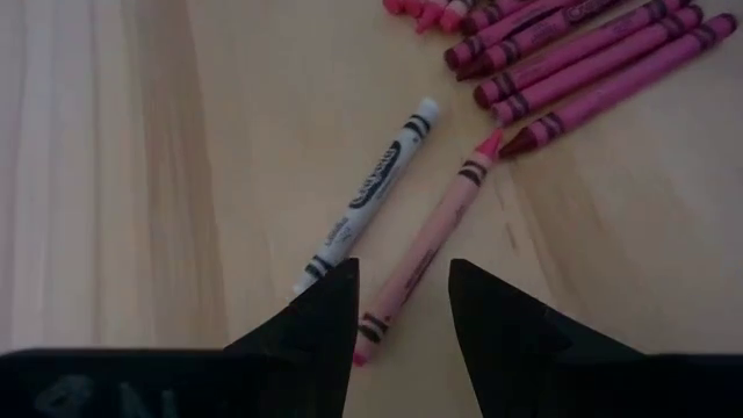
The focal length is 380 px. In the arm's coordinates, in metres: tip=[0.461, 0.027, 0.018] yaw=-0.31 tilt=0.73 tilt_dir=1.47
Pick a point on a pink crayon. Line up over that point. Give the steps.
Pink crayon: pixel (424, 243)
Going straight down, the gripper lands at: (413, 285)
Error right in the picture ~ 0.004 m
Error up in the picture ~ 0.014 m
Picture right, in the arm's axes = (cos(yaw), sin(yaw)) = (cos(-0.31), sin(-0.31)) = (0.952, -0.305)
Picture up, in the arm's axes = (-sin(yaw), cos(yaw)) = (0.305, 0.952)
Move = error right * picture right + error up * picture up = 0.004 * (0.952, -0.305) + 0.014 * (0.305, 0.952) = (0.008, 0.012) m
New position = tip + move = (0.461, 0.027) + (0.008, 0.012) = (0.469, 0.039) m
Distance to move = sqrt(0.008**2 + 0.012**2) = 0.014 m
Lined up before the move (within 0.02 m)? 0.014 < 0.02, so yes
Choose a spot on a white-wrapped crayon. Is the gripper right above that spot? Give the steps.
White-wrapped crayon: pixel (366, 191)
Going straight down, the gripper lands at: (413, 285)
Error right in the picture ~ -0.014 m
Error up in the picture ~ 0.032 m
Picture right, in the arm's axes = (cos(yaw), sin(yaw)) = (cos(-0.31), sin(-0.31)) = (0.952, -0.305)
Picture up, in the arm's axes = (-sin(yaw), cos(yaw)) = (0.305, 0.952)
Move = error right * picture right + error up * picture up = -0.014 * (0.952, -0.305) + 0.032 * (0.305, 0.952) = (-0.004, 0.035) m
New position = tip + move = (0.461, 0.027) + (-0.004, 0.035) = (0.457, 0.062) m
Distance to move = sqrt((-0.004)**2 + 0.035**2) = 0.035 m
Lined up (within 0.02 m)? 0.035 >= 0.02, so no
